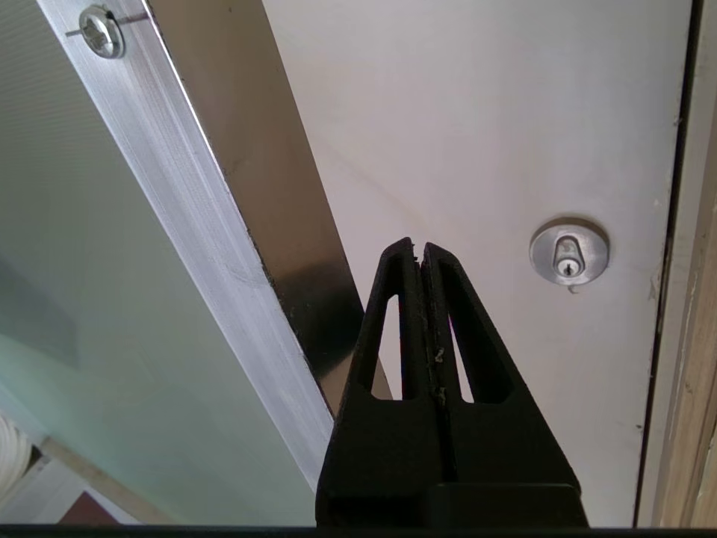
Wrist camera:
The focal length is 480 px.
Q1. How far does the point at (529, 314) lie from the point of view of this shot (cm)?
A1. The camera is 33.6 cm from the point at (529, 314).

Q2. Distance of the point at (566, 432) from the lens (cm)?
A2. Its depth is about 39.9 cm.

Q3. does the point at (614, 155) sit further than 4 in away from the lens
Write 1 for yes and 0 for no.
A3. 1

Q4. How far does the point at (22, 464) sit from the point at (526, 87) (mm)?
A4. Around 748 mm, point to point.

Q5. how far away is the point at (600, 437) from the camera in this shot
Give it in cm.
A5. The depth is 38.6 cm.

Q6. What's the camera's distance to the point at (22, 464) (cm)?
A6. 64.7 cm or so.

